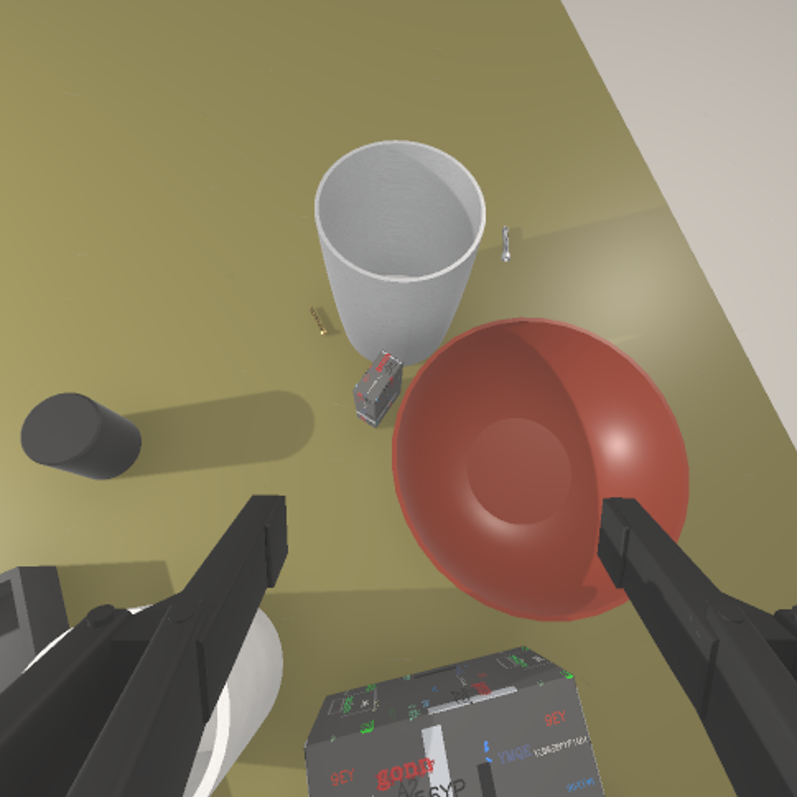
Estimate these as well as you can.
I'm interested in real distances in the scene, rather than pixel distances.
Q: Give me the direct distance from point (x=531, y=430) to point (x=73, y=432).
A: 29.3 centimetres
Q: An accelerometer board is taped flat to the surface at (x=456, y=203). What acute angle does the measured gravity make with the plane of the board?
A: 1 deg
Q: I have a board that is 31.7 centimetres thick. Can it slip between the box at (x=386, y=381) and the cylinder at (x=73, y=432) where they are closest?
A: No
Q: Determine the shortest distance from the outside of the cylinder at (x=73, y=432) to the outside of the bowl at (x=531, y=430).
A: 17.2 centimetres
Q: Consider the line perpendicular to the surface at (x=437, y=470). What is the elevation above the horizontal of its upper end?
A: 48 deg
